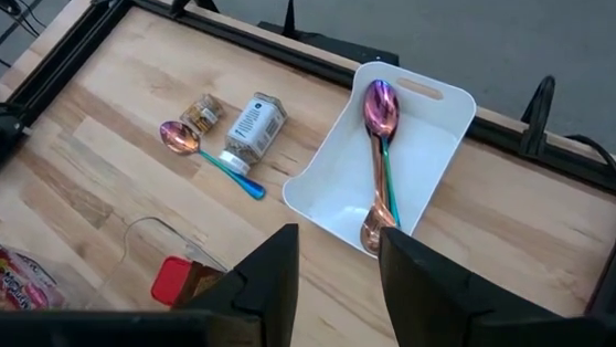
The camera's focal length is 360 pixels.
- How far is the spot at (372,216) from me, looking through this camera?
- Around 38.7 cm
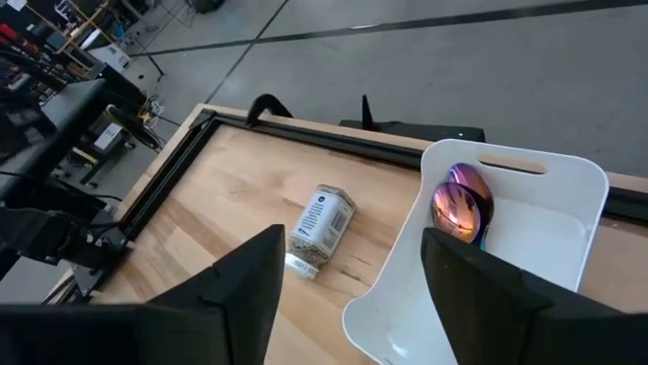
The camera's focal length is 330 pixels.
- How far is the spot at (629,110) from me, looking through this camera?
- Around 114.1 cm
